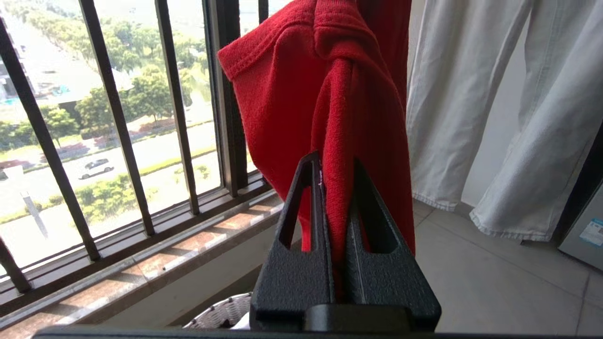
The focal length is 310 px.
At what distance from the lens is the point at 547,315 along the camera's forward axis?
3.325 ft

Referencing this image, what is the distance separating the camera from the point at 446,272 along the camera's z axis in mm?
1158

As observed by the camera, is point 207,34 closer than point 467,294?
Yes

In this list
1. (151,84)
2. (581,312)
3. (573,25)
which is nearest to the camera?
(573,25)

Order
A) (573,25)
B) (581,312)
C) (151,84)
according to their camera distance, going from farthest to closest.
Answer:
(581,312), (151,84), (573,25)

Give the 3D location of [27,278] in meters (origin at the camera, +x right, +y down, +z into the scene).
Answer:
(-0.581, 0.223, 0.643)

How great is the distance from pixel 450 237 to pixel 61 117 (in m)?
1.39

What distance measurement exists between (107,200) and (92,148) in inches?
5.27

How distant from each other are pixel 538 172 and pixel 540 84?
0.17 m

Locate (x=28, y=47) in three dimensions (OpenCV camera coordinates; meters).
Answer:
(-0.463, -0.213, 0.515)

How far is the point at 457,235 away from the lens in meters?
1.34

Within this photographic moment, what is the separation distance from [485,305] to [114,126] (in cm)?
122.9

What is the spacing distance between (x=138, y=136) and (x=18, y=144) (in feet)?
0.68

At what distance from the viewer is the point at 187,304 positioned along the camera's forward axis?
85.8 cm

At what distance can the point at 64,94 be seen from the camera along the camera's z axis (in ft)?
1.88

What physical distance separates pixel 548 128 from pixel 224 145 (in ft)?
2.43

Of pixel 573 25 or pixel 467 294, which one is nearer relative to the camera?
pixel 573 25

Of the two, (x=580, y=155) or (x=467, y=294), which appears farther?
(x=467, y=294)

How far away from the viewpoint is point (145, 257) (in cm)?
78.9

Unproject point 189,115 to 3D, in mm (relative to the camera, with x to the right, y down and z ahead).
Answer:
(-291, -151, 792)

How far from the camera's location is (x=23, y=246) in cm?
62.6

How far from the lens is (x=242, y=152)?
930mm

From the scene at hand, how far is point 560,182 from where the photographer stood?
0.61m
